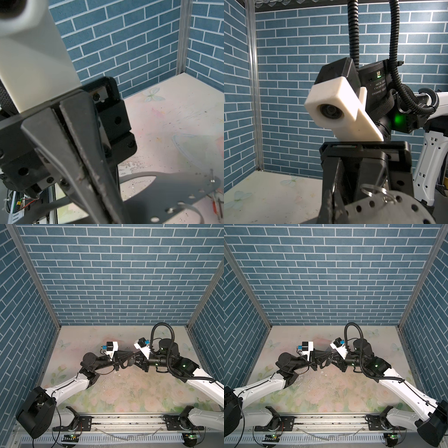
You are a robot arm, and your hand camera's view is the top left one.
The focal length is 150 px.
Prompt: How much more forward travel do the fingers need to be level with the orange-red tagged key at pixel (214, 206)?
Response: 181 millimetres

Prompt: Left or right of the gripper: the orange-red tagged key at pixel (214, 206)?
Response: Right

